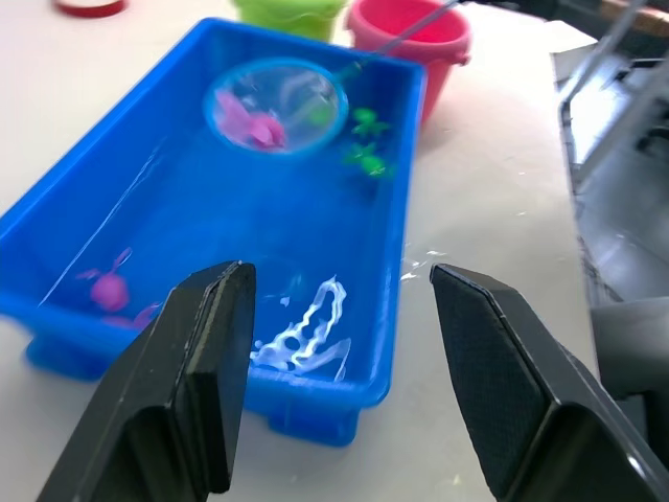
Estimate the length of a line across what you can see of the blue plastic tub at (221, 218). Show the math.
True size ≈ 18.7 cm
Opposite edges: (43, 177), (399, 260)
Apparent size = √((399 − 43)² + (260 − 177)²) = 366 px
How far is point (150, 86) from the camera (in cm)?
27.5
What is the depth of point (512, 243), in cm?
33.7
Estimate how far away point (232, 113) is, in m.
0.184
